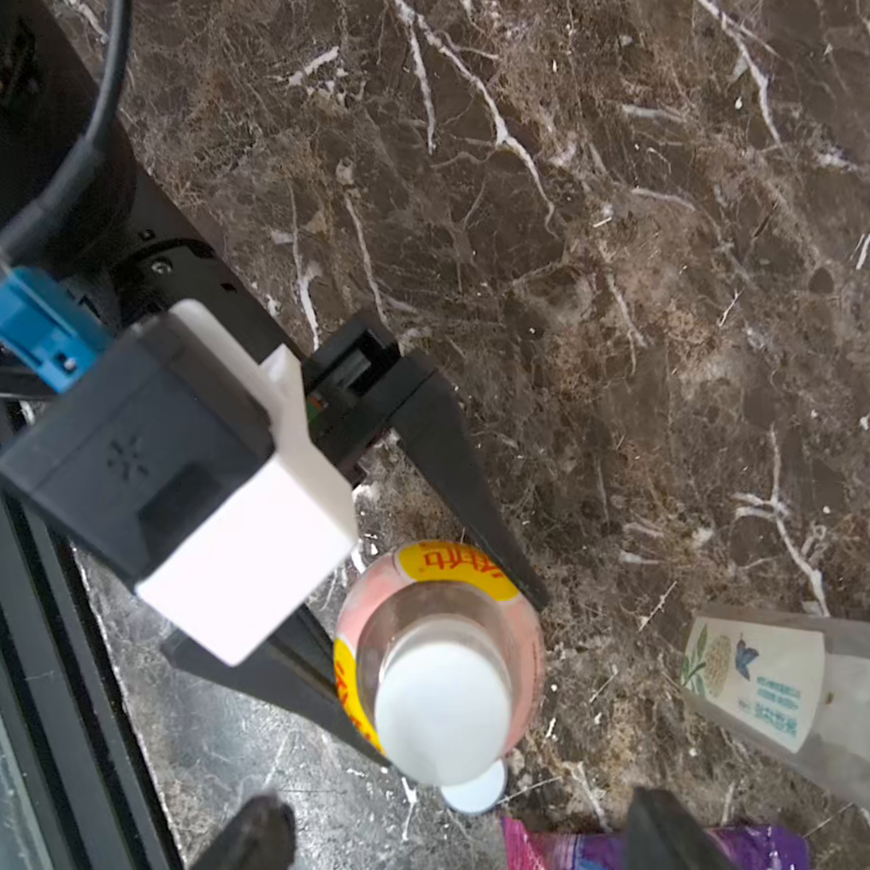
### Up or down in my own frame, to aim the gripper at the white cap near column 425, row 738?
Down.

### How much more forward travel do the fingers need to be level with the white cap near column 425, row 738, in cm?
~3.6 cm.

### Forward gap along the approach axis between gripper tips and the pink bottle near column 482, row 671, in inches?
~1.6 in.

